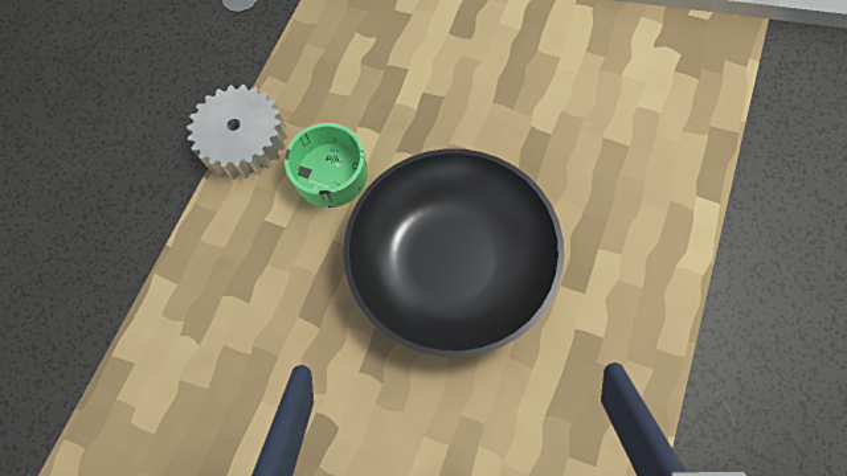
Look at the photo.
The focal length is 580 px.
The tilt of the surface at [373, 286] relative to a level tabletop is 45 degrees.
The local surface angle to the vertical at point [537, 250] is 45 degrees.
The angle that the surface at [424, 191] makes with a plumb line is 52 degrees.
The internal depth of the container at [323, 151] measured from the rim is 1.9 centimeters.
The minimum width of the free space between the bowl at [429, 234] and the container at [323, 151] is 1.1 centimeters.
